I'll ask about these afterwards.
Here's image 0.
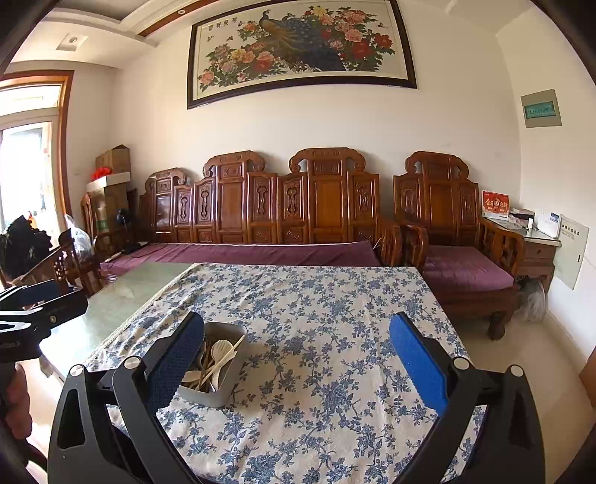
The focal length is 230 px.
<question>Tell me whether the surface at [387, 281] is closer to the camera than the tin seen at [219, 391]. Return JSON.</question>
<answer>{"result": false}</answer>
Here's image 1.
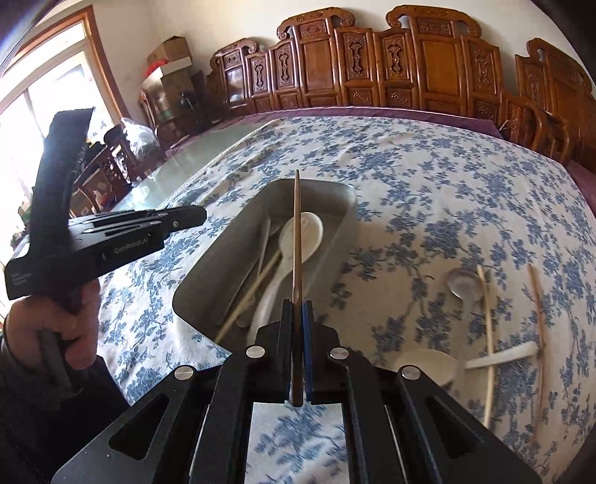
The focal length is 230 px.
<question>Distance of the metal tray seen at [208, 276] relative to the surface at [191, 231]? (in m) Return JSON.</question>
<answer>{"result_m": 0.16}</answer>
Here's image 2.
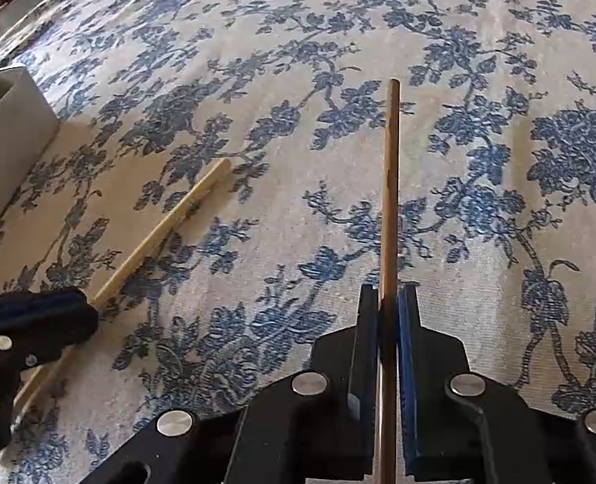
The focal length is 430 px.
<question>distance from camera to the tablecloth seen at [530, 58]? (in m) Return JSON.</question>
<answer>{"result_m": 0.20}</answer>
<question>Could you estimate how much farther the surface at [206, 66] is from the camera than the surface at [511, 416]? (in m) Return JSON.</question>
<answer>{"result_m": 0.21}</answer>
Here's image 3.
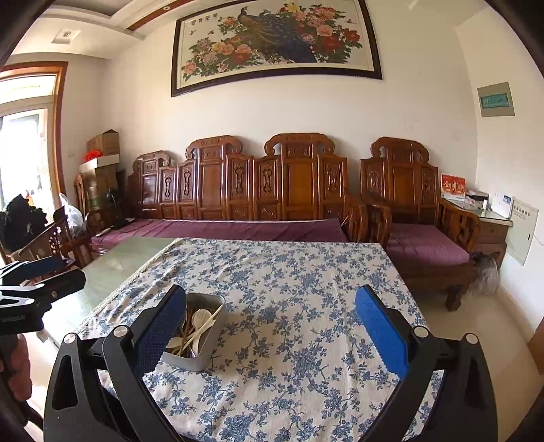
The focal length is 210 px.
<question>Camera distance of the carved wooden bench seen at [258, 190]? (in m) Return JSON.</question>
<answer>{"result_m": 1.57}</answer>
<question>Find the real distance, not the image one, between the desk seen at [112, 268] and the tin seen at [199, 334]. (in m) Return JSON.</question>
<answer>{"result_m": 0.63}</answer>
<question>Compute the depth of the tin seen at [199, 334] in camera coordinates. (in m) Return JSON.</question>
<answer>{"result_m": 0.43}</answer>
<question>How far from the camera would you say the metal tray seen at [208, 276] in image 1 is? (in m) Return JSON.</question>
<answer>{"result_m": 0.23}</answer>
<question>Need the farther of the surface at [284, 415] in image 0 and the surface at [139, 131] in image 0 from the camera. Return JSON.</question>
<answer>{"result": "surface at [139, 131] in image 0"}</answer>
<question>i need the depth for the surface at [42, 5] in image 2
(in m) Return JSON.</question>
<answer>{"result_m": 0.55}</answer>
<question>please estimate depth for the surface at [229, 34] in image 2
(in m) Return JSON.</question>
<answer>{"result_m": 0.29}</answer>
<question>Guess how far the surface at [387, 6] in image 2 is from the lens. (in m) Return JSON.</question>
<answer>{"result_m": 0.27}</answer>
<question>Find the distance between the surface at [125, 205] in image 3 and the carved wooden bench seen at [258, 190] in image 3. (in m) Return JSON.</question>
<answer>{"result_m": 1.48}</answer>
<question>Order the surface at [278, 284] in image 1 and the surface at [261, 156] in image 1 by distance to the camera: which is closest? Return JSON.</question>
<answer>{"result": "surface at [278, 284] in image 1"}</answer>
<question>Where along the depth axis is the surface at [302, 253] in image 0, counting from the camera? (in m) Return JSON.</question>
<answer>{"result_m": 1.39}</answer>
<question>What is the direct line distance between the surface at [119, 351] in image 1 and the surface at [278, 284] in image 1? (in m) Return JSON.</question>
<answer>{"result_m": 0.25}</answer>
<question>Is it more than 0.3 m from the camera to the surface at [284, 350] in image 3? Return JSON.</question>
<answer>{"result": true}</answer>
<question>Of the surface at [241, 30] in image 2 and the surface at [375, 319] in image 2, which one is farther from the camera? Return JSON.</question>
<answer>{"result": "surface at [241, 30] in image 2"}</answer>
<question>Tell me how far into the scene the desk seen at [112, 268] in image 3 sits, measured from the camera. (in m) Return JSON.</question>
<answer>{"result_m": 0.73}</answer>
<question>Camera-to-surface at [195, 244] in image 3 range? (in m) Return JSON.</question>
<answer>{"result_m": 0.95}</answer>
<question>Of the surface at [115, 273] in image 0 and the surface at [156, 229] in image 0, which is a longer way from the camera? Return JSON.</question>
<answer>{"result": "surface at [156, 229] in image 0"}</answer>
